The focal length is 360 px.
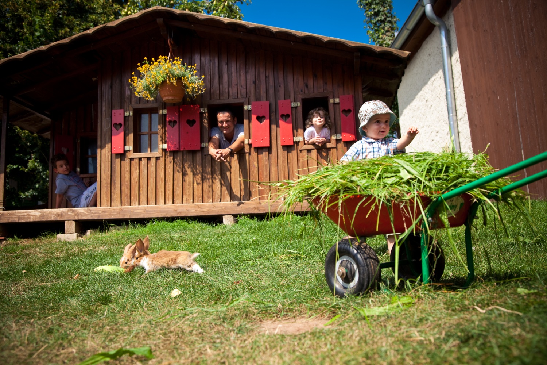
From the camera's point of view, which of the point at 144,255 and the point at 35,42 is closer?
the point at 144,255

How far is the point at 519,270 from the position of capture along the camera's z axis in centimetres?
249

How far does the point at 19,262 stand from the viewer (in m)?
4.59

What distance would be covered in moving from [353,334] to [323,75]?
569 centimetres

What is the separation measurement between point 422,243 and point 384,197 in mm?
382

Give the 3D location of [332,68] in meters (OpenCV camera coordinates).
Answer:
(1.09, -2.09, 6.68)

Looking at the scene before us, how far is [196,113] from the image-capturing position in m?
6.73

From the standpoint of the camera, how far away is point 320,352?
155 cm

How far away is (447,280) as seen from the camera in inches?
101

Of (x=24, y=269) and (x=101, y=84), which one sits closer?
(x=24, y=269)

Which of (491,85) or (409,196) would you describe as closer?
(409,196)

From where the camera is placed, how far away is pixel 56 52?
6.57 meters

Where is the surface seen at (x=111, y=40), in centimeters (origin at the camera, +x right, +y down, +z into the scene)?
(-299, -262, 672)

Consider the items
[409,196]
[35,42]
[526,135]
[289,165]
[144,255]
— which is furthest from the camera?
[35,42]

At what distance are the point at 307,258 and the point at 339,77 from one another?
4.09 m

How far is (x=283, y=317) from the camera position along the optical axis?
2.15 meters

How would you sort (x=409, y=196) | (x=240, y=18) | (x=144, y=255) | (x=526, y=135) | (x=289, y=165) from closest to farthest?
(x=409, y=196), (x=144, y=255), (x=526, y=135), (x=289, y=165), (x=240, y=18)

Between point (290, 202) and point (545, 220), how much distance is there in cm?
320

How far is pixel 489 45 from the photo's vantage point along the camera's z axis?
233 inches

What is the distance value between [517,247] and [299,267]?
2.02 meters

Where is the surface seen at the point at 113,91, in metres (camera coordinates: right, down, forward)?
(-3.12, -1.76, 7.11)

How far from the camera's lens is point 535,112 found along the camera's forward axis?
4969 mm

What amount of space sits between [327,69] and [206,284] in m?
4.98
